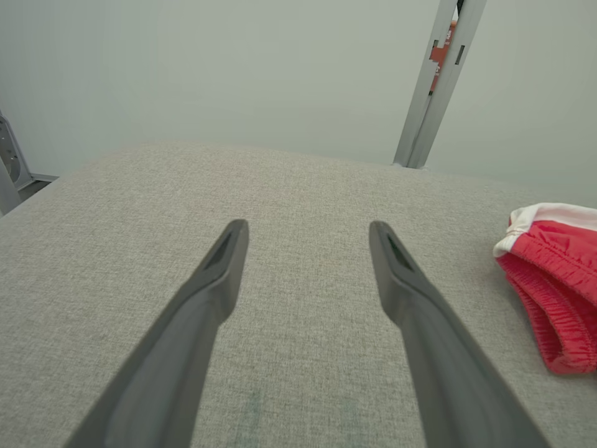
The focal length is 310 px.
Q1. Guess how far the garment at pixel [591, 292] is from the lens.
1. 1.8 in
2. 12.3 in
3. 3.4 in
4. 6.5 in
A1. 4

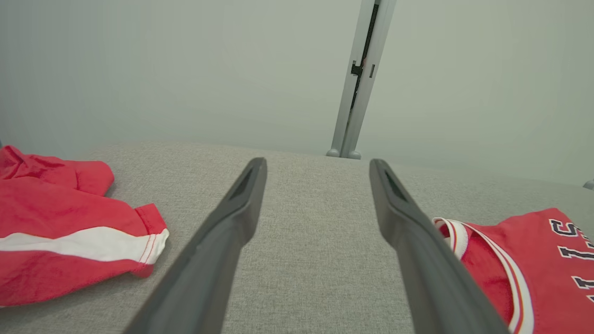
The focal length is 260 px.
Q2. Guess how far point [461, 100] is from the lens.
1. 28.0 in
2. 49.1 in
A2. 1

